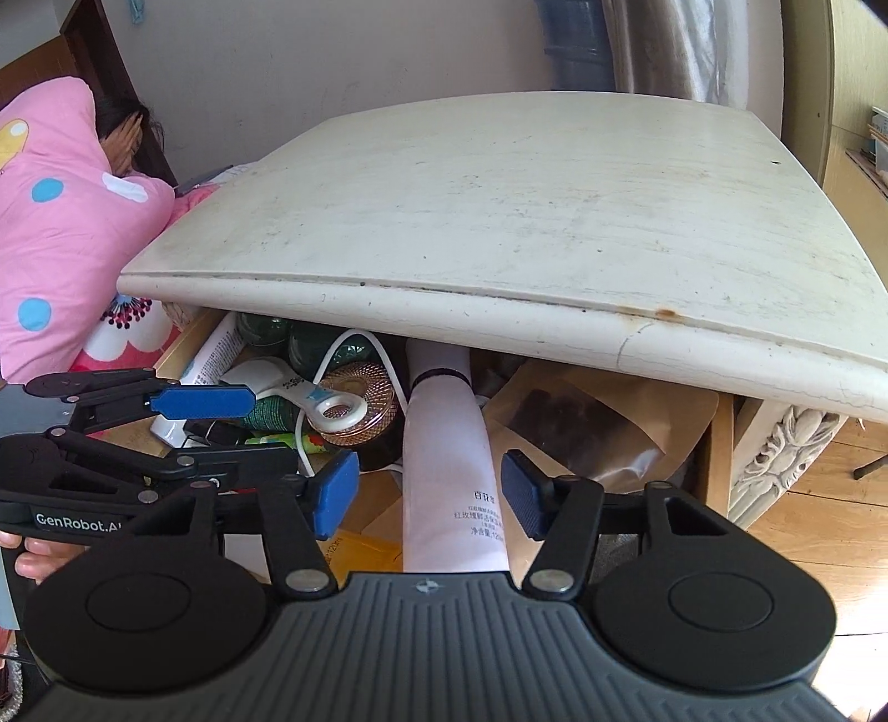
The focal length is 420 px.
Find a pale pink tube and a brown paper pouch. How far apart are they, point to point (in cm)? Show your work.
Pale pink tube: pixel (450, 461), depth ≈ 18.7 cm
Brown paper pouch: pixel (583, 428), depth ≈ 19.6 cm
Difference in the image plane ≈ 6.8 cm
Depth difference = 19.6 - 18.7 = 0.9 cm
Straight-line distance = sqrt(difference in the image plane^2 + depth difference^2) = sqrt(6.8^2 + 0.9^2) = 6.9 cm
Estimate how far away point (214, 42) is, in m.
1.206
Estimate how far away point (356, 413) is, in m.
0.218
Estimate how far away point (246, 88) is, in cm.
137.4
